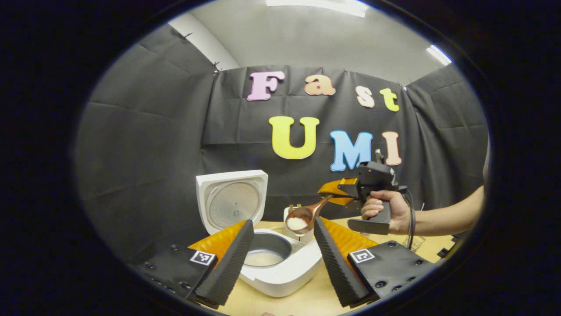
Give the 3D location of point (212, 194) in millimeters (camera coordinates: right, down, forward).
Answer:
(-194, 112, 352)

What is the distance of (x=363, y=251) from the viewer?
0.063 metres

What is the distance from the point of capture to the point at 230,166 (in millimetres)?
937

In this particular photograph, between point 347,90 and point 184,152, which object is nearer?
point 184,152

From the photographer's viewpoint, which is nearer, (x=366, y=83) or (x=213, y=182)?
(x=213, y=182)

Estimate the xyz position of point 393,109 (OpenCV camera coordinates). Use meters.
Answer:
(1.031, -0.518, 0.887)

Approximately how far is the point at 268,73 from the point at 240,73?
0.244 metres

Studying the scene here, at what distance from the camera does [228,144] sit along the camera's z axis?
942mm

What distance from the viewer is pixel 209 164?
92.7 centimetres

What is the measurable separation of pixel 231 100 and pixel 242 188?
864 mm

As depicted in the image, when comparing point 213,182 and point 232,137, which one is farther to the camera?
point 232,137

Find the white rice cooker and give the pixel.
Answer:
(285, 274)

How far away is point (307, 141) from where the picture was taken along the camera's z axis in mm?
946

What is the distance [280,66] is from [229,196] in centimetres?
120.4

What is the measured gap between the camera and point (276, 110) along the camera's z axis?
3.156 ft

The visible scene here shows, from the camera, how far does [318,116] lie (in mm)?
953

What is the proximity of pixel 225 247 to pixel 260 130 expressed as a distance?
92.7cm

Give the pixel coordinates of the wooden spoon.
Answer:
[304,217]

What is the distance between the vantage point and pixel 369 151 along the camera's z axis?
0.918 meters
